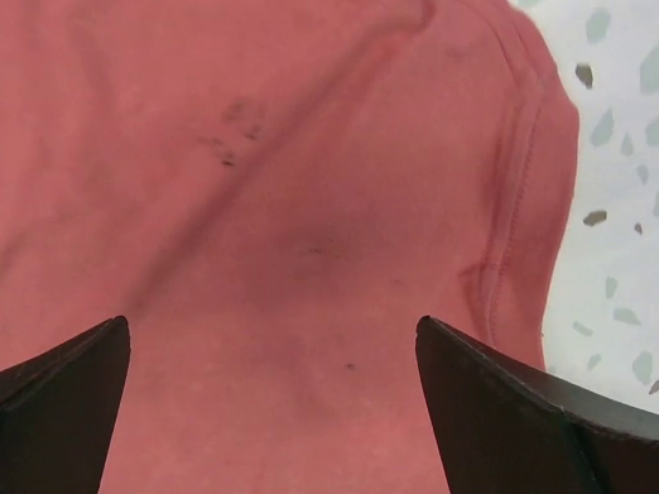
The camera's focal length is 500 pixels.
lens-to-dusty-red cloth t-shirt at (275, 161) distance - 19.8 cm
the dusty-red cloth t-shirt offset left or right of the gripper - 0.1 cm to the right
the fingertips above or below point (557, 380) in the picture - above
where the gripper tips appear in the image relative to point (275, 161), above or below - below
